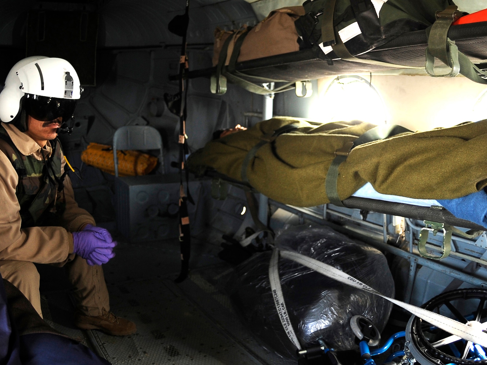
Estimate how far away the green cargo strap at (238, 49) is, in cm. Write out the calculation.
Edges: (247, 26), (228, 71)
Actual span ~ 35.1 cm
Span in pixels = sqrt((247 - 228)**2 + (71 - 26)**2) = 49 px
Focal length ~ 430 px
Distance = focal length * actual span / span in pixels = 430 * 35.1 / 49 = 308.0 cm
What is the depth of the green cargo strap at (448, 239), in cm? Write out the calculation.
Edges: (423, 221), (483, 232)
Actual span ~ 30.1 cm
Span in pixels = sqrt((483 - 423)**2 + (232 - 221)**2) = 61 px
Distance = focal length * actual span / span in pixels = 430 * 30.1 / 61 = 212.2 cm
